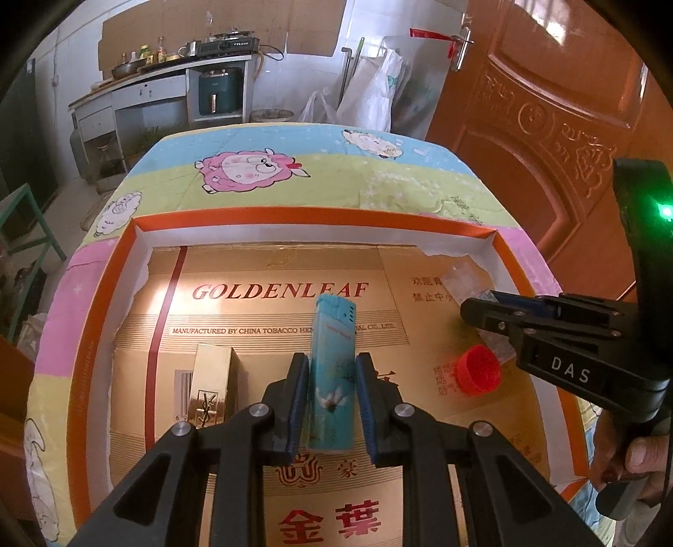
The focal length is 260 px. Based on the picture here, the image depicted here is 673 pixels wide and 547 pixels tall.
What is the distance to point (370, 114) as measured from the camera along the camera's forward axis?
101.5cm

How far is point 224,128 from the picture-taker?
32.9 cm

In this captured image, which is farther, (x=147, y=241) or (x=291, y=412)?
(x=147, y=241)

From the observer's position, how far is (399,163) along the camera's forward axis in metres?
0.316

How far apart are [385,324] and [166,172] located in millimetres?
296

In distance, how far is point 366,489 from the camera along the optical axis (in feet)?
0.327

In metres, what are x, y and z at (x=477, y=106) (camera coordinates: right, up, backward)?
(0.428, 0.560, -0.530)

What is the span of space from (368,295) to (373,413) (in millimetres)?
96

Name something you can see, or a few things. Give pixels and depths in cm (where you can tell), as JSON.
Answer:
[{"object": "blue lighter", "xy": [335, 337], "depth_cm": 12.9}, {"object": "red bottle cap", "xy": [480, 370], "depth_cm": 13.6}, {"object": "gold YSL box", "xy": [213, 387], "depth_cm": 9.8}, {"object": "carved wooden door", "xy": [547, 126]}, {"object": "orange-rimmed tray", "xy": [311, 221], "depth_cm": 17.1}, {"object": "kitchen counter", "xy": [139, 84]}]

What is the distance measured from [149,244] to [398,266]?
0.621 ft

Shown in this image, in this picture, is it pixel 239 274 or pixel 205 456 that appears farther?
pixel 239 274

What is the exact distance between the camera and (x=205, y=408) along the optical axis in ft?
0.303

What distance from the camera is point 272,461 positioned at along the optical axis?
0.065m

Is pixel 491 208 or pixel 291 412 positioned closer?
pixel 291 412

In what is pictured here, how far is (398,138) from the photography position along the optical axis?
392mm

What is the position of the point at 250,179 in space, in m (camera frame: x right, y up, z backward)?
(-0.087, 0.119, -0.238)

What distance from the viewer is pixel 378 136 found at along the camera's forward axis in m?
0.373

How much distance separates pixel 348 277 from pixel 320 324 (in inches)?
2.05
